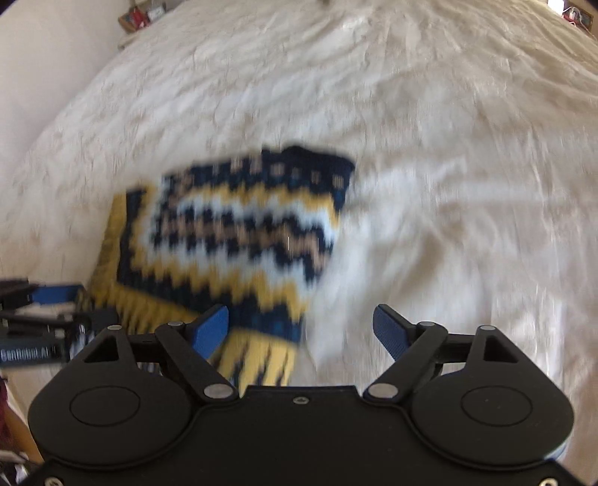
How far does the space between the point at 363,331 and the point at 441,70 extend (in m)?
0.323

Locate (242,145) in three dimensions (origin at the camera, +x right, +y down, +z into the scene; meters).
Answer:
(-0.060, -0.102, 0.265)

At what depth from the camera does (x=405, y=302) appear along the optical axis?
0.560 feet

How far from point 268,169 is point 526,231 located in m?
0.214

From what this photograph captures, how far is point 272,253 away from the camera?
0.532 feet

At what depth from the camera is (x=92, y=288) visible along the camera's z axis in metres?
0.181

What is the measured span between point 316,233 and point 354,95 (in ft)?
0.630

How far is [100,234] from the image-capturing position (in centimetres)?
25.2

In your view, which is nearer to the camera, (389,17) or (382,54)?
(382,54)

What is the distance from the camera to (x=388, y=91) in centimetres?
26.3

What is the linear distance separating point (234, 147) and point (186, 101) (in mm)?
153

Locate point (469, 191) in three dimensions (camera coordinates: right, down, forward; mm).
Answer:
(139, -45, 198)

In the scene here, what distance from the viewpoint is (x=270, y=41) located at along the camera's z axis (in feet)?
1.257

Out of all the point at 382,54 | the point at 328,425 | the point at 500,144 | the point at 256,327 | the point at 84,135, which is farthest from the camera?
the point at 84,135

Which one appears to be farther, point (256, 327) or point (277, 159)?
point (277, 159)

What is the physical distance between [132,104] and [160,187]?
301mm

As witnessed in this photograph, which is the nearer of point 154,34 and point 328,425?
point 328,425

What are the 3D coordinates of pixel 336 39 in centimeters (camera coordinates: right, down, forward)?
(5.2, -31.6, 33.7)

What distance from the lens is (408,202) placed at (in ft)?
0.671

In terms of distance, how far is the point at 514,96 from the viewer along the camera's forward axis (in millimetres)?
220

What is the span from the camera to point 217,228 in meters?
0.183

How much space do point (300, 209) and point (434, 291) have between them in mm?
105

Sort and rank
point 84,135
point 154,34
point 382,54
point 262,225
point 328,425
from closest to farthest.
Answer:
1. point 328,425
2. point 262,225
3. point 382,54
4. point 84,135
5. point 154,34
